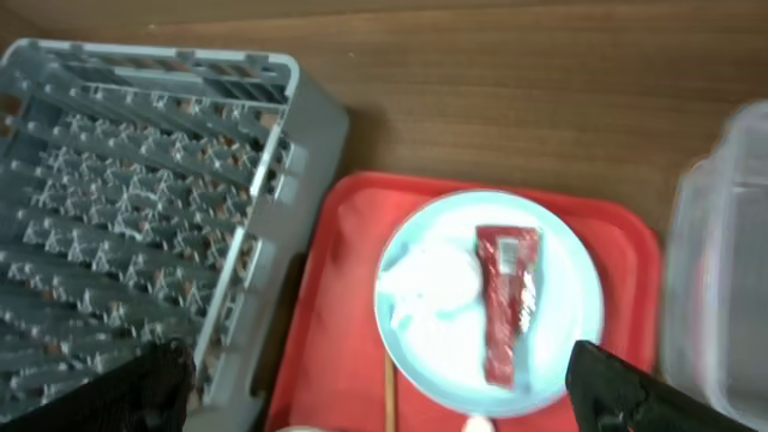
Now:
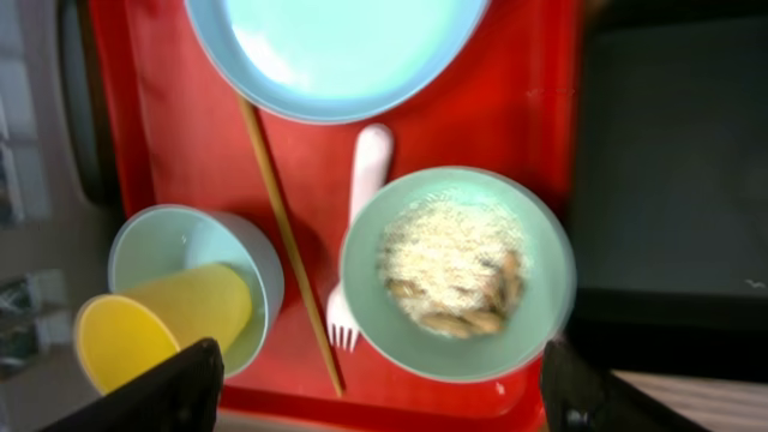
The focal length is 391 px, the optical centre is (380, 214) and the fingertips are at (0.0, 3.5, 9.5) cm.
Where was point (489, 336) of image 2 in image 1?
out of view
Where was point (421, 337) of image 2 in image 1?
out of view
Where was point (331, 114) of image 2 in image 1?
[449, 398]
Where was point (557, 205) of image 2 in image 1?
out of view
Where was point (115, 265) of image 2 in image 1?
out of view
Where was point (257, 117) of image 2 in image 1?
[395, 376]
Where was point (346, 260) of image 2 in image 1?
out of view
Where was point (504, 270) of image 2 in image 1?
out of view
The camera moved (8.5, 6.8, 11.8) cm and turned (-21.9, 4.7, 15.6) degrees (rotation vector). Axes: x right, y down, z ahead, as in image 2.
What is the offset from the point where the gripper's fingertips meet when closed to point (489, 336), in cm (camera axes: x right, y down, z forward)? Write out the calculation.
In image 1: out of view, so can't triangulate
Depth by eye ~ 23.7 cm
Right of the camera = (x - centre x) * depth / focal length = (489 - 380) * 23.7 / 391 = 6.6 cm
Down from the camera = (y - centre y) * depth / focal length = (336 - 214) * 23.7 / 391 = 7.4 cm
From the fingertips = (right, down, depth) - fingertips = (6.6, 7.4, 23.7) - (0.0, 3.5, 9.5) = (6.6, 3.9, 14.2) cm
Would the fingertips close on that exact spot? no
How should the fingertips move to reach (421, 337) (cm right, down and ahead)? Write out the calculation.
In image 1: out of view, so can't triangulate
Depth by eye ~ 24.6 cm
Right of the camera = (x - centre x) * depth / focal length = (421 - 380) * 24.6 / 391 = 2.6 cm
Down from the camera = (y - centre y) * depth / focal length = (337 - 214) * 24.6 / 391 = 7.7 cm
From the fingertips = (right, down, depth) - fingertips = (2.6, 7.7, 24.6) - (0.0, 3.5, 9.5) = (2.6, 4.2, 15.1) cm
Would the fingertips close on that exact spot? no
